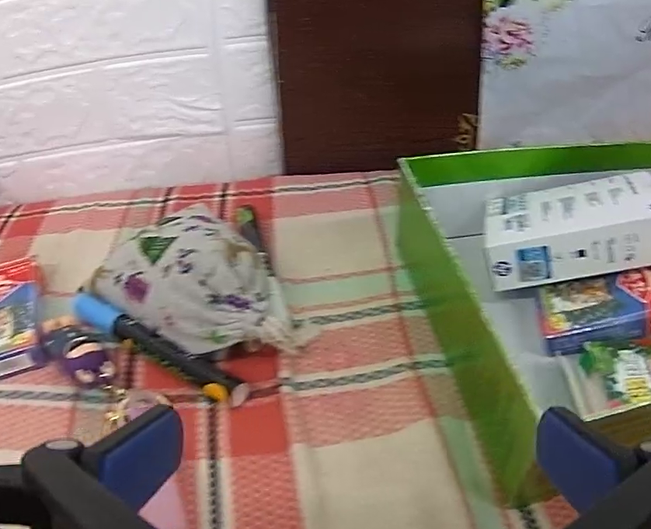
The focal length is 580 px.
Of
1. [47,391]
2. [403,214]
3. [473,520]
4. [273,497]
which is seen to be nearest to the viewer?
[473,520]

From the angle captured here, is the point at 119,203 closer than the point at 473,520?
No

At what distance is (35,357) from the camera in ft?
1.015

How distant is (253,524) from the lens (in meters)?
0.241

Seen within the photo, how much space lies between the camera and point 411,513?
24.0 cm

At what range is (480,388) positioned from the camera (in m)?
0.261

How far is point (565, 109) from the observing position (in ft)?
1.554

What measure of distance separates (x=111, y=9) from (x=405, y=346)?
0.339 m

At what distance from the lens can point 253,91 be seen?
1.528ft

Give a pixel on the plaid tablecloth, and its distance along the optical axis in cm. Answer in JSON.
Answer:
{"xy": [356, 397], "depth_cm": 29.5}

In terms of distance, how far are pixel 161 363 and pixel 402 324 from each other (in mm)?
140

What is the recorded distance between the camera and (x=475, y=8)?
1.361 feet

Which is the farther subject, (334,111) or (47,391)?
(334,111)

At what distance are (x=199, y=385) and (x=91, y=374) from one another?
2.43 inches

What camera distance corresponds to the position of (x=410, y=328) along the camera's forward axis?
33.2cm

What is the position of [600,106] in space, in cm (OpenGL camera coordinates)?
(24.9, 14.6, -47.4)

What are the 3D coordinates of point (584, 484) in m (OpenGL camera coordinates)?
(0.053, -0.045, -0.105)

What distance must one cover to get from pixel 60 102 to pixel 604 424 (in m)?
0.461
